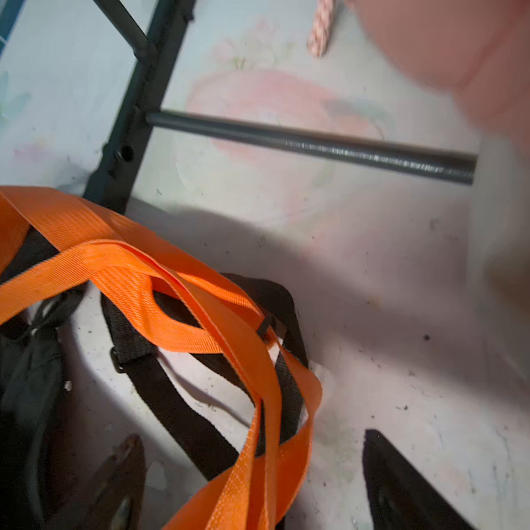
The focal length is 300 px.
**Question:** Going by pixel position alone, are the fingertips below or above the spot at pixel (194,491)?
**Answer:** The fingertips appear above the spot at pixel (194,491) in the image.

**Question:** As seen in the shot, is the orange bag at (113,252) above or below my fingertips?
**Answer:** In the shot, the orange bag at (113,252) is above the fingertips.

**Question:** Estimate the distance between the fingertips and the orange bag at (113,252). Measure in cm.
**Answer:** Looks like 15.1 cm.

